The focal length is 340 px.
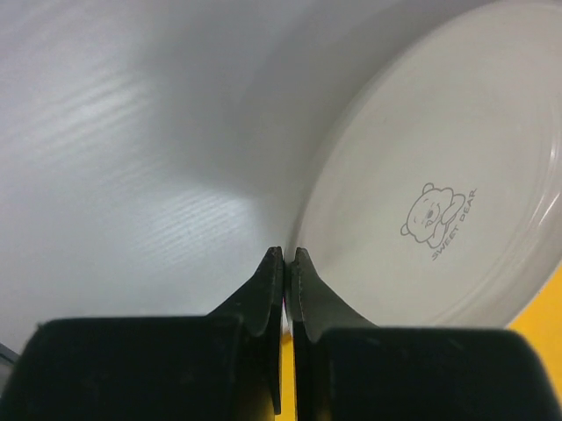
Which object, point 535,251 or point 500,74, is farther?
point 535,251

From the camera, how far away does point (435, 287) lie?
206mm

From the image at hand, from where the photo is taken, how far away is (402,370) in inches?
1.21

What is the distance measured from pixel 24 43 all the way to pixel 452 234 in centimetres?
21.1

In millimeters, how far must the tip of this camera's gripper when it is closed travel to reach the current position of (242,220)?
35

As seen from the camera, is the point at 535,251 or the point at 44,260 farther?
the point at 535,251

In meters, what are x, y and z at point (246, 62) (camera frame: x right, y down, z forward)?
(-0.016, -0.060, 0.137)

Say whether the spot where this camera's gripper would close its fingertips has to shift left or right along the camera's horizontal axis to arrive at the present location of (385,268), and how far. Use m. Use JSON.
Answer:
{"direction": "right", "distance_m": 0.053}

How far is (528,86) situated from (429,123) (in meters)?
0.05

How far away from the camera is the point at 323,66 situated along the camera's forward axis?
14.5 centimetres

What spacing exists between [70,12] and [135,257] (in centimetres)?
10.4

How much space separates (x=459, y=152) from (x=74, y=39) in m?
0.17

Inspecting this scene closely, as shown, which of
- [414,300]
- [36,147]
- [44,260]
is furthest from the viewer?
[414,300]

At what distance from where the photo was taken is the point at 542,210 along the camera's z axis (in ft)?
0.66

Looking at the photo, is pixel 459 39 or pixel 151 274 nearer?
pixel 459 39

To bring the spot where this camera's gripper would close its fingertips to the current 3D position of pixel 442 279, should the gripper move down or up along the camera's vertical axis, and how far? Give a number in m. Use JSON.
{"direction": "down", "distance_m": 0.022}

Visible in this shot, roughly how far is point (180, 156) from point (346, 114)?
77mm

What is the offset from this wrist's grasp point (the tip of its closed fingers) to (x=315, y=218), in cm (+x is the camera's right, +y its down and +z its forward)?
(1.3, -1.6, 0.6)

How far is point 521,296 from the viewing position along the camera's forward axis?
218 mm

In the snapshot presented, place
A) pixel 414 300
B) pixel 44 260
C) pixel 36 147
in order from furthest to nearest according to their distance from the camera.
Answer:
pixel 414 300 > pixel 44 260 > pixel 36 147

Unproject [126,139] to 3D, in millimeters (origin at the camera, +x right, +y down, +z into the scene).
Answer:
(-65, -30, 140)

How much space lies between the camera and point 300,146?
0.16m

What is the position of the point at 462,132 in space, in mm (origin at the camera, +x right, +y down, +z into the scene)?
(84, -37, 161)

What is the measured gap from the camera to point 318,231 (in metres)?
0.16

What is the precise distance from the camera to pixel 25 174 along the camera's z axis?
137mm

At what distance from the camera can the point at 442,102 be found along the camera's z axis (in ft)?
0.49

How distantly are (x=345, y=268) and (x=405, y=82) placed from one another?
9.1 cm
